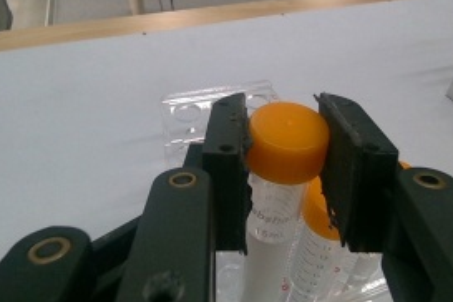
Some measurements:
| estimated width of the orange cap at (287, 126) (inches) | 0.8 |
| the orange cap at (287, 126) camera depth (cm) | 9.9 |
